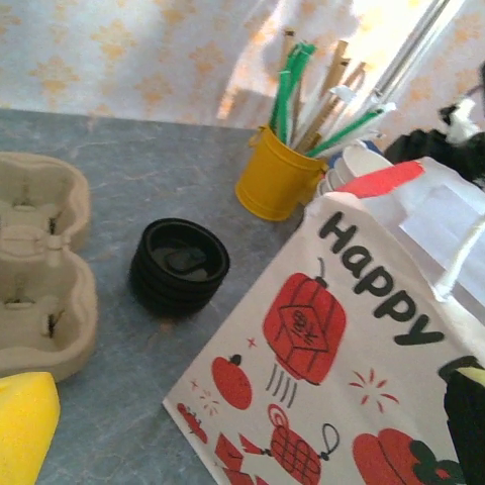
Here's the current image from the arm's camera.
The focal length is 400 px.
Work out how far left or right the brown pulp cup carrier @ (11, 310) is from the claw. I need it in cm. Positive means right. -18.9
Along the approach vector, what's the offset from the TCP to the yellow straw pot @ (279, 179) (cm)? 44.0
Please report the left/right offset of the yellow straw pot @ (279, 179) from the gripper. I need it in cm. Positive means right. 3.9
